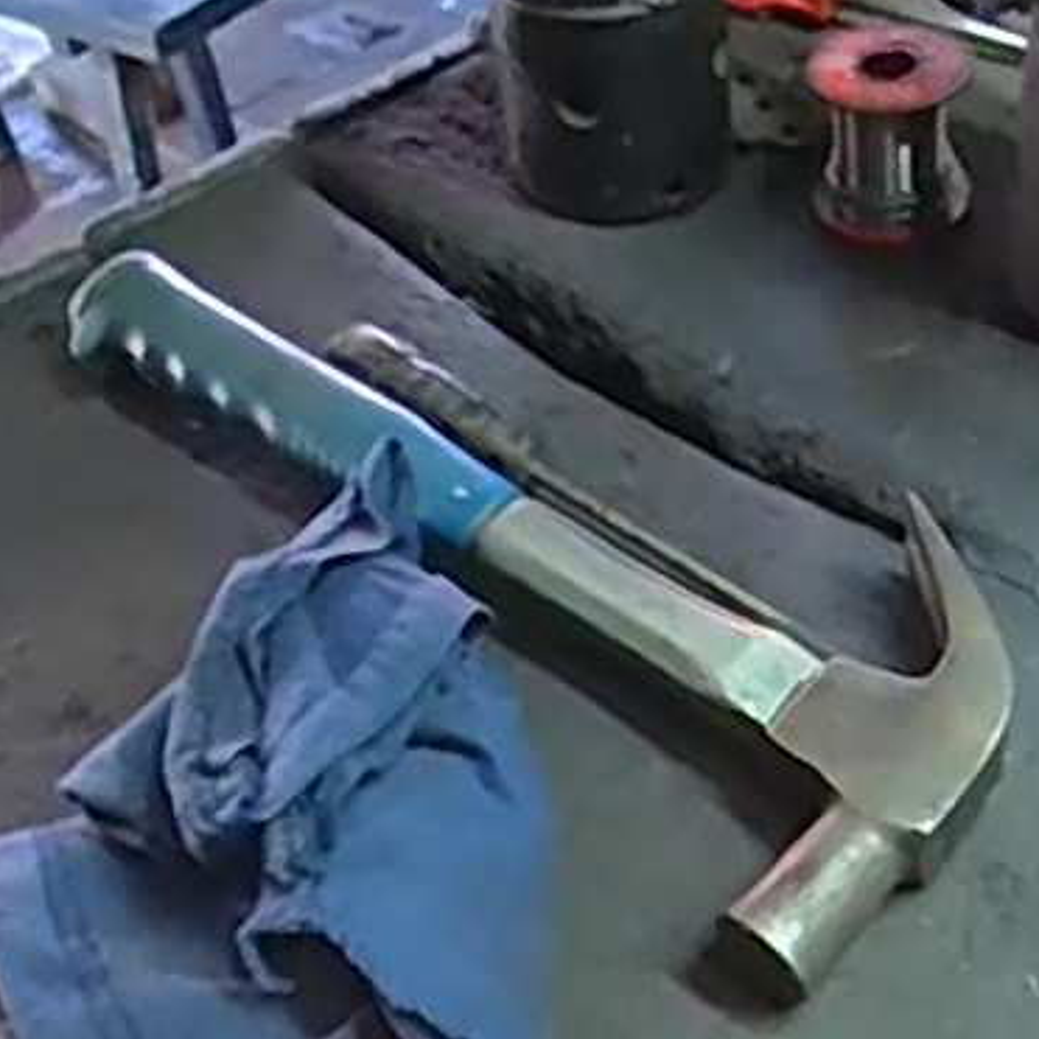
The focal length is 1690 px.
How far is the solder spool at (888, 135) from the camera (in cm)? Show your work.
Edges: (888, 24), (888, 246)
Physical span across the view ≈ 7.5 cm
Span in the image = 246 - 24 = 222 px
Depth = focal length * physical span / span in the image = 1690 * 7.5 / 222 = 57.1 cm
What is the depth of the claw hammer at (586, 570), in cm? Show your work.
Edges: (130, 250), (865, 932)
Physical span across the view ≈ 28.8 cm
Span in the image = sqrt((865 - 130)^2 + (932 - 250)^2) = 1003 px
Depth = focal length * physical span / span in the image = 1690 * 28.8 / 1003 = 48.5 cm
